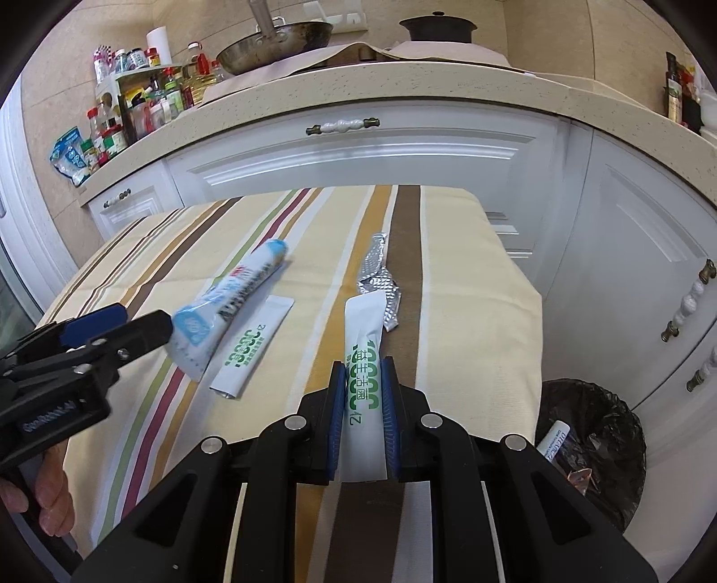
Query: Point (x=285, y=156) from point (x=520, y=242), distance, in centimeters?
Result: 50.8
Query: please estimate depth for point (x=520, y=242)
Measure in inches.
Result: 20.6
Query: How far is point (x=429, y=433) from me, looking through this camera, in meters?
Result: 0.071
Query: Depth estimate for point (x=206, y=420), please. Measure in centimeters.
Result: 13.9
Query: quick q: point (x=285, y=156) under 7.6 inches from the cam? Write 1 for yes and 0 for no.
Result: 0
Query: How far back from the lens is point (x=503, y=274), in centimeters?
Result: 20.2
